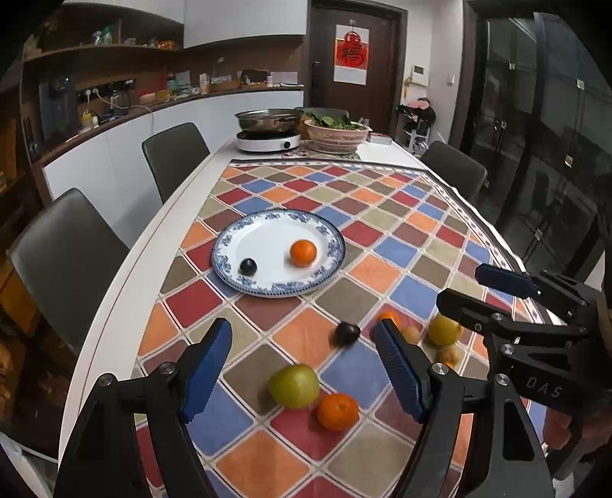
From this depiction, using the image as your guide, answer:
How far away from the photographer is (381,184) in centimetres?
61.2

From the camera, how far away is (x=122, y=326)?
10.06 inches

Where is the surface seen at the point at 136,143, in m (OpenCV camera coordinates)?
(-0.842, -0.588, 0.855)

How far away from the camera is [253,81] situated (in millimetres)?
1565

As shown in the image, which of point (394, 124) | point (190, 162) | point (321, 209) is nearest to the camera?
point (321, 209)

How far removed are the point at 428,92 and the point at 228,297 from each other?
252.9cm

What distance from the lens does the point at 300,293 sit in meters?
0.302

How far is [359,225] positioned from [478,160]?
1.777 meters

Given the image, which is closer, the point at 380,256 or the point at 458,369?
the point at 458,369

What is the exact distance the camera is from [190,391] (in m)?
0.065

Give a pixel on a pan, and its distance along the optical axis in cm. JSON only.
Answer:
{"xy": [266, 122], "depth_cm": 70.0}

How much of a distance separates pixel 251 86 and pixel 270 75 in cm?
21.1

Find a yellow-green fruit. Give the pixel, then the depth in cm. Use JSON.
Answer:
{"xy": [444, 330], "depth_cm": 23.5}

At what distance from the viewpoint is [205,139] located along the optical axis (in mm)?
1655

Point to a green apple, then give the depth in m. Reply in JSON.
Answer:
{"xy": [293, 386], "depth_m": 0.185}

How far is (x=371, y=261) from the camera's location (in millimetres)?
373

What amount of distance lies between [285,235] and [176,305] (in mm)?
218

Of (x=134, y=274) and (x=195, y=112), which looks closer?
(x=134, y=274)

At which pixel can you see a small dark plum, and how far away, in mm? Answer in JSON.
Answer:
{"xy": [248, 266], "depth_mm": 325}

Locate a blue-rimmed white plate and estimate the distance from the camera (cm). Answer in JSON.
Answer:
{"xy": [230, 245], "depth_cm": 38.0}

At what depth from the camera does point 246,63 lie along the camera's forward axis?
150.0 cm

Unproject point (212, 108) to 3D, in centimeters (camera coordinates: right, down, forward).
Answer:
(-75.2, -125.0, 153.9)
